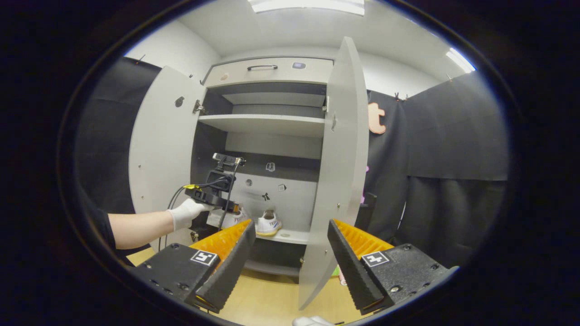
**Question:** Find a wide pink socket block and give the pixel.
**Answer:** not in view

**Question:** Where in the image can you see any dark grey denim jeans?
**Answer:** dark grey denim jeans not visible

**Question:** What's the camera's distance to the point at (357, 160)? A rough figure will do. Spell it out.
**Answer:** fifteen centimetres

**Question:** Give the pixel coordinates of a handle.
**Answer:** (263, 66)

